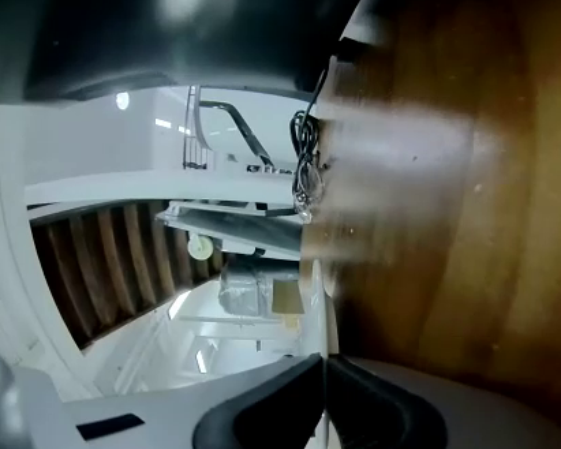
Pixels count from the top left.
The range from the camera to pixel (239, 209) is 1.117 meters.
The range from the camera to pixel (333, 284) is 0.205 meters.
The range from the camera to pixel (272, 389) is 0.064 meters.
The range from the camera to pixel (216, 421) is 0.046 meters.
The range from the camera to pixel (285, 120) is 1.392 meters.
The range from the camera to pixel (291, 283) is 2.124 meters.
